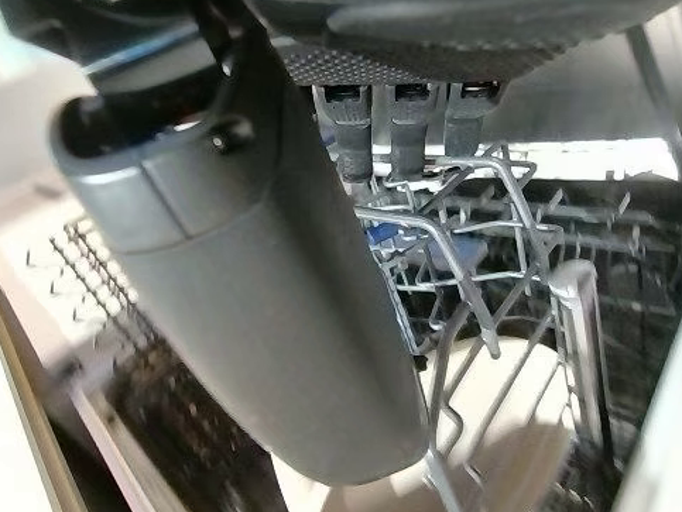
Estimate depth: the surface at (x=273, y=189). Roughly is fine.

0.06 m

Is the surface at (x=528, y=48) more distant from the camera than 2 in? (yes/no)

yes

